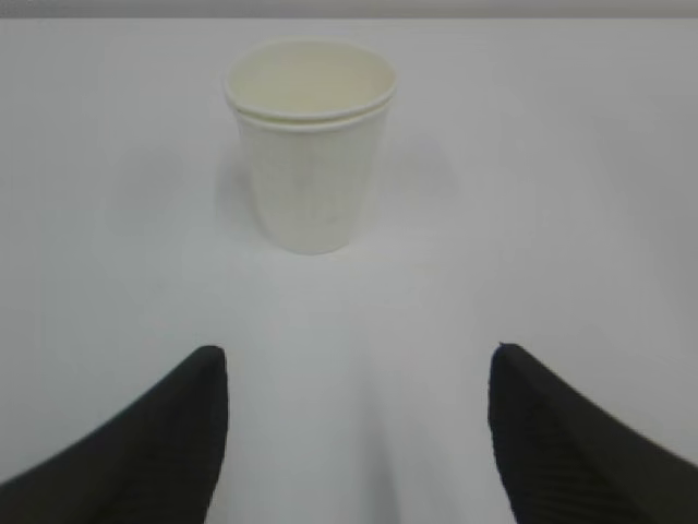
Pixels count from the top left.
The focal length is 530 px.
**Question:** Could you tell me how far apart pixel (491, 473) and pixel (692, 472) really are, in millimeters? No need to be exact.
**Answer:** 135 millimetres.

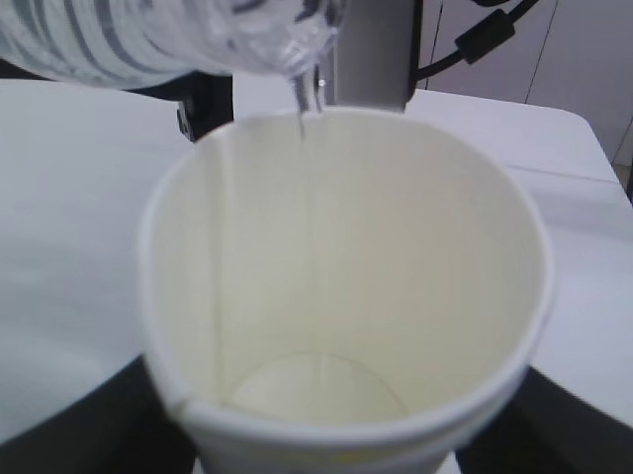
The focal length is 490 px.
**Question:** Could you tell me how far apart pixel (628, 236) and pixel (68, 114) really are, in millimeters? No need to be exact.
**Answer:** 426 millimetres.

